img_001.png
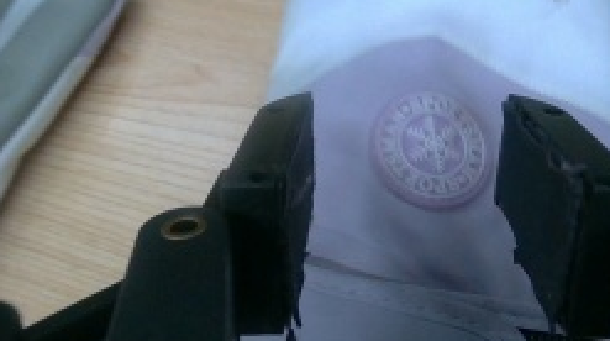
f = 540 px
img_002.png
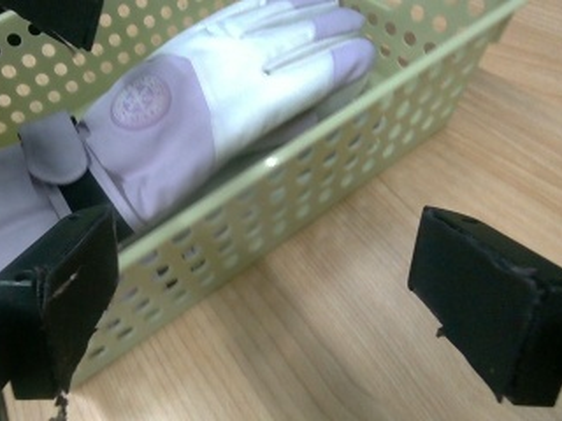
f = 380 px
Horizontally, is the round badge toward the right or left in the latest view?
left

